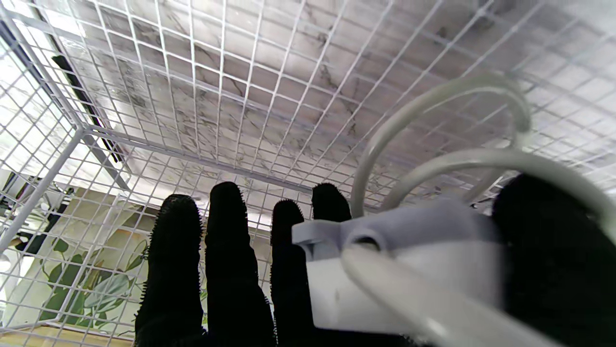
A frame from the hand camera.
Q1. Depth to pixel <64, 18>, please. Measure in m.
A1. 0.143 metres

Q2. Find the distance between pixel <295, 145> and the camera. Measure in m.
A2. 0.213 metres

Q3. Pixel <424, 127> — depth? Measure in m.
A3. 0.166 metres

